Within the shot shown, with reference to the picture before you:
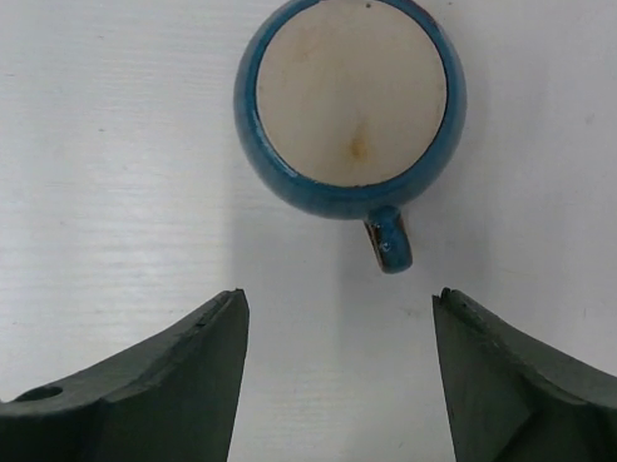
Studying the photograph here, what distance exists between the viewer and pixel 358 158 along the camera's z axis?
0.535 ft

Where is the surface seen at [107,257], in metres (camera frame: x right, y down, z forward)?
(-0.093, 0.012, 0.232)

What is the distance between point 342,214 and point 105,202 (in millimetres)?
118

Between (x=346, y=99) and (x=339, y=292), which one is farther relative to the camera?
(x=339, y=292)

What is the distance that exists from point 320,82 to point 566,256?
14.5cm

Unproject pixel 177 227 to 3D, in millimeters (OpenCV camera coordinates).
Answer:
(-60, -2, 230)

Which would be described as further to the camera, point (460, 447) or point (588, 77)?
point (588, 77)

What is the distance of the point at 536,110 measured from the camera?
0.714 feet

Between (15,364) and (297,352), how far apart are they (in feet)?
0.44

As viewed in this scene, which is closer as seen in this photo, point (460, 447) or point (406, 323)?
point (460, 447)

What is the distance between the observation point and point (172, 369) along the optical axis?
0.293 ft

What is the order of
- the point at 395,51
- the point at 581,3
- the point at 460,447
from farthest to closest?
the point at 581,3, the point at 395,51, the point at 460,447

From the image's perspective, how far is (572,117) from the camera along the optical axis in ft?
0.71

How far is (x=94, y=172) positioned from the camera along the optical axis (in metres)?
0.23

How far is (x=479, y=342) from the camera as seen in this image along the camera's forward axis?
0.327 ft

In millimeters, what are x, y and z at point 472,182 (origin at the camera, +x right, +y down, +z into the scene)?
(76, -23, 221)

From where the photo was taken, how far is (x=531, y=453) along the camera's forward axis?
7.1 centimetres

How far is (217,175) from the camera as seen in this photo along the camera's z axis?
0.23 m

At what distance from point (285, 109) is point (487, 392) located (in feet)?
0.36

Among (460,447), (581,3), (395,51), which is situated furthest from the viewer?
(581,3)

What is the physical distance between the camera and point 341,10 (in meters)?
0.16

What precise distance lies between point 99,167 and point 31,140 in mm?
32

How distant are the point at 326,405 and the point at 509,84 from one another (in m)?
0.17
